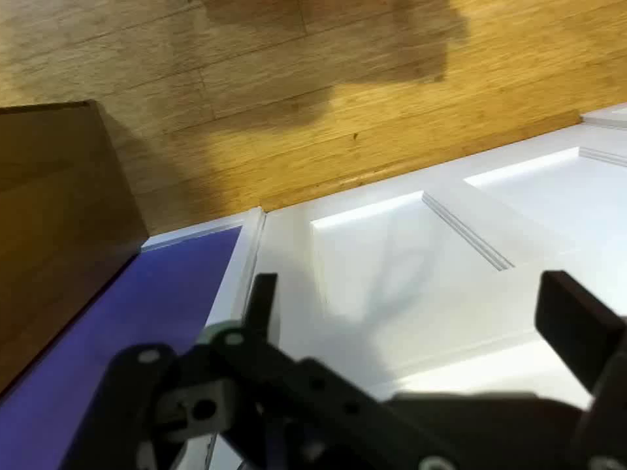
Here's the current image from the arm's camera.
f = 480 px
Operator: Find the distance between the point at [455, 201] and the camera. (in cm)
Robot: Estimated at 107.9 centimetres.
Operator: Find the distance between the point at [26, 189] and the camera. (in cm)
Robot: Estimated at 90.6 centimetres.
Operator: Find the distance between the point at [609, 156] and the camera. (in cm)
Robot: Estimated at 107.0 centimetres.
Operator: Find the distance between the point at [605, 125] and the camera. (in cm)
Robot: Estimated at 130.5 centimetres.
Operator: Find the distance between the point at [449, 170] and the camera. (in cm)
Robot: Estimated at 136.9 centimetres.
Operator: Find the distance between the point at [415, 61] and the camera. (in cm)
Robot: Estimated at 136.4 centimetres.
